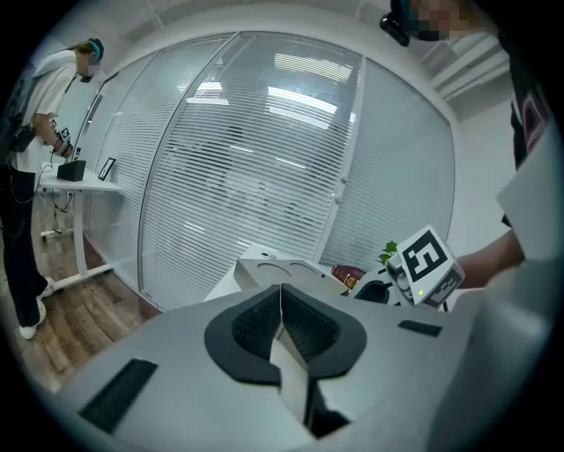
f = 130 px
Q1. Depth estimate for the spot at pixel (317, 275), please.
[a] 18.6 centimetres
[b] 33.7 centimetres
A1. [b]

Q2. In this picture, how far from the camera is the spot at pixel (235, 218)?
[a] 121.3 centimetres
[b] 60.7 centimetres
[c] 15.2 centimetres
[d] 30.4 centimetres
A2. [b]

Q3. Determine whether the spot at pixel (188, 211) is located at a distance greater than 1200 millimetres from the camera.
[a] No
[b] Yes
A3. [a]

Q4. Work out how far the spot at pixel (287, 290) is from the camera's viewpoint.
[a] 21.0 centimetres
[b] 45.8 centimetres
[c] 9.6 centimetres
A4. [c]

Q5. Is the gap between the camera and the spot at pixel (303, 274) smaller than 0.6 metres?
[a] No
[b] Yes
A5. [b]

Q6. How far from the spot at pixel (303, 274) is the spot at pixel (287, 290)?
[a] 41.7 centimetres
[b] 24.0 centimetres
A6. [b]

